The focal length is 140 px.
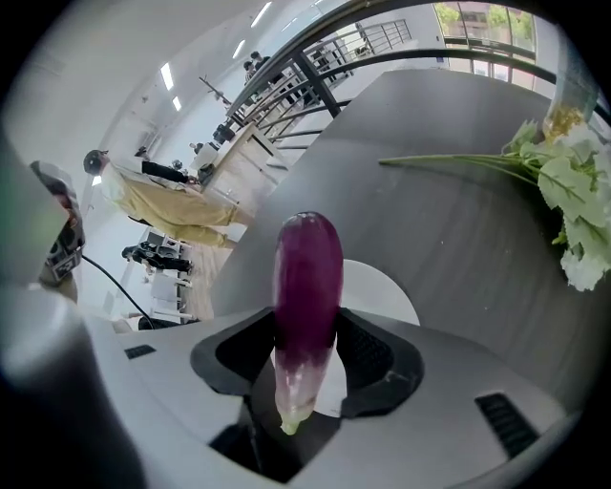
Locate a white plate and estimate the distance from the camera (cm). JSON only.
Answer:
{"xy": [384, 289], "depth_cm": 10.6}

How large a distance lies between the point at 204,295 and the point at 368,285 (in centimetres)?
300.6

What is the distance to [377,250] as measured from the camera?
5.07 inches

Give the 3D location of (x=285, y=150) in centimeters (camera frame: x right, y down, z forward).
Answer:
(-24.2, -110.6, 160.0)

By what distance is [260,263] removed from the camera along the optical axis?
22.9cm

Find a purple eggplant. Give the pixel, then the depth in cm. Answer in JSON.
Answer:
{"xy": [307, 276], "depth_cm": 7.7}

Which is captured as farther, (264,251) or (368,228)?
(264,251)

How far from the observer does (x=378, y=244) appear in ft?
0.43

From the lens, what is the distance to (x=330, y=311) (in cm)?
8.1

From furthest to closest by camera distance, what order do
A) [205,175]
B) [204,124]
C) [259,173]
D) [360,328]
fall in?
[204,124]
[259,173]
[205,175]
[360,328]

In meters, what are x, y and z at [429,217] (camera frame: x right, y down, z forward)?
(0.113, -0.021, 0.108)

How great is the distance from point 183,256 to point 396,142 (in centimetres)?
594.7

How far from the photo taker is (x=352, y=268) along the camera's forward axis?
12.6cm

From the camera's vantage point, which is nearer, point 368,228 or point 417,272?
point 417,272

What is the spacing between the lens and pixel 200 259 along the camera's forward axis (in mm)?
2943

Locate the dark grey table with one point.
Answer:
[458, 238]

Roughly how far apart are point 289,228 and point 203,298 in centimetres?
303.5

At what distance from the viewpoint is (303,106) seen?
2224mm

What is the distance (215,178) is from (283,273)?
4.569ft

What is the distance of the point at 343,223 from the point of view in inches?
6.41
